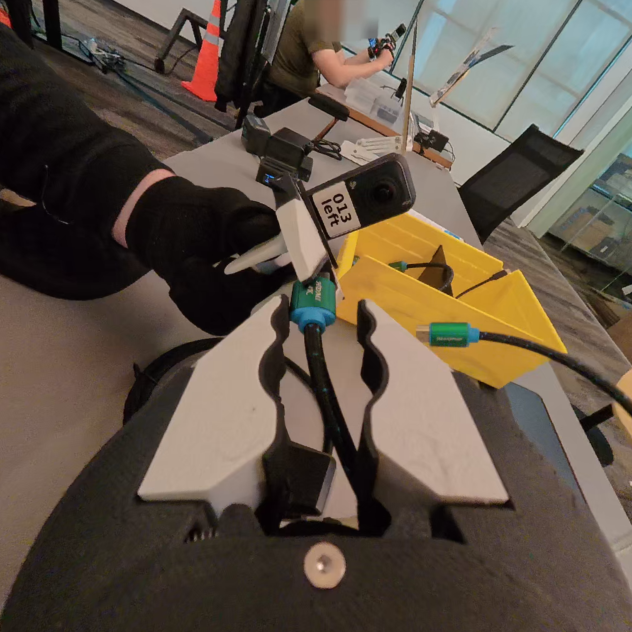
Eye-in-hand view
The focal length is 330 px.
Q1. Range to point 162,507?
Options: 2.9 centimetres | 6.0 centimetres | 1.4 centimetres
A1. 6.0 centimetres

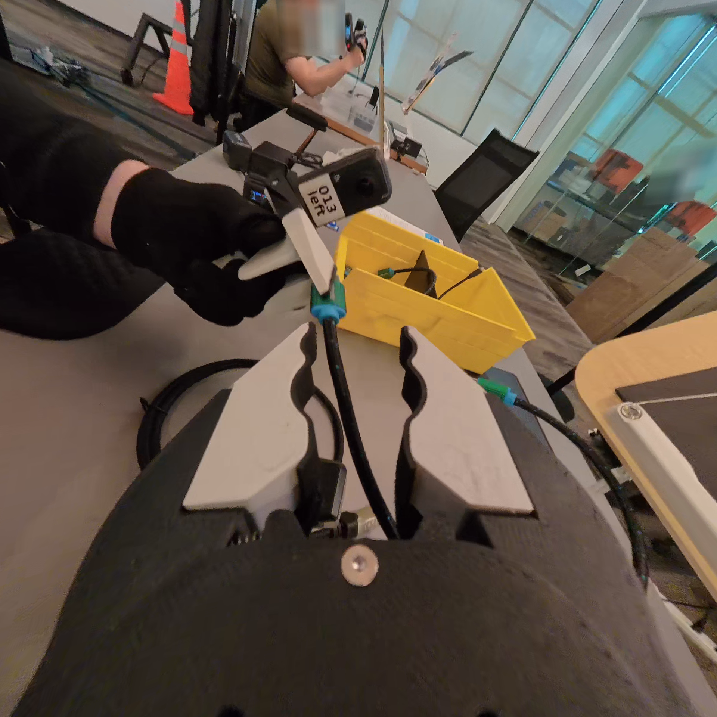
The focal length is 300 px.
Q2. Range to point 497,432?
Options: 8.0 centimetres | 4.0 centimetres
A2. 8.0 centimetres

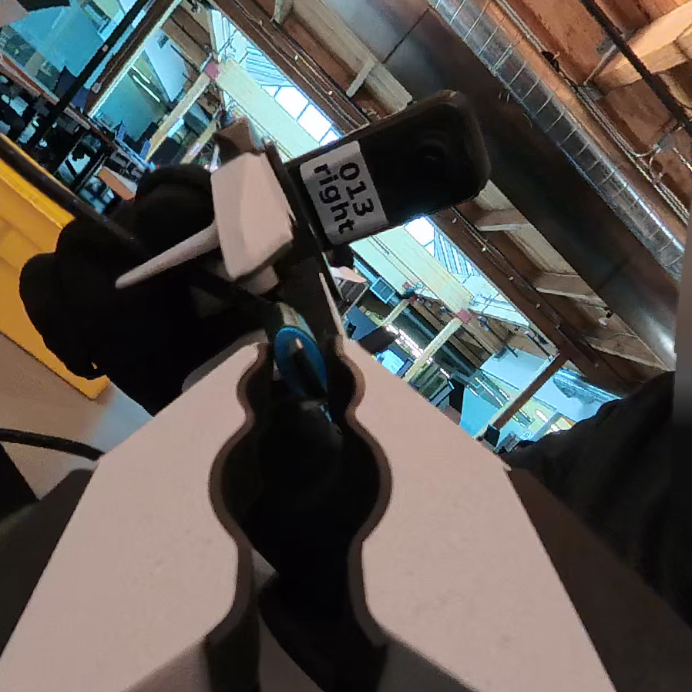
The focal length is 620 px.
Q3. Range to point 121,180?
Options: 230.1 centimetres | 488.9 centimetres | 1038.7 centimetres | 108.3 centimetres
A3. 230.1 centimetres

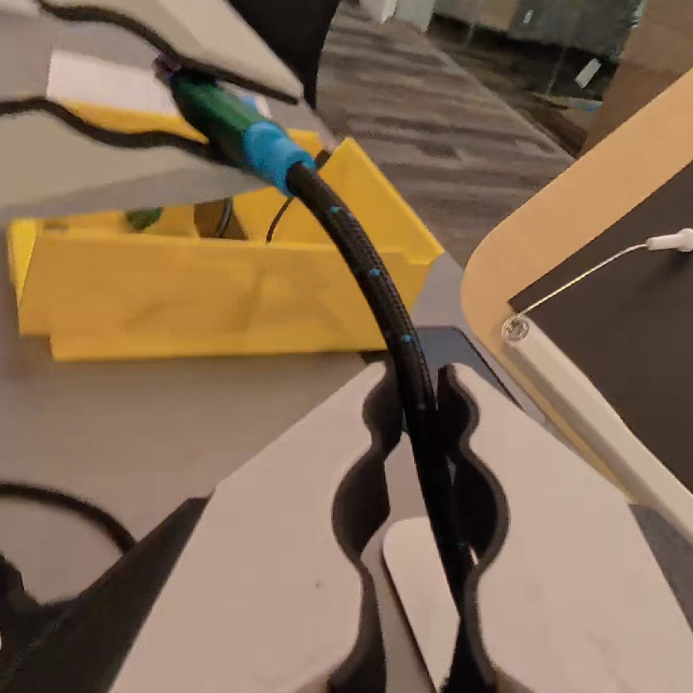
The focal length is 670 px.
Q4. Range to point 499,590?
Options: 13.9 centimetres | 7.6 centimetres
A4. 7.6 centimetres

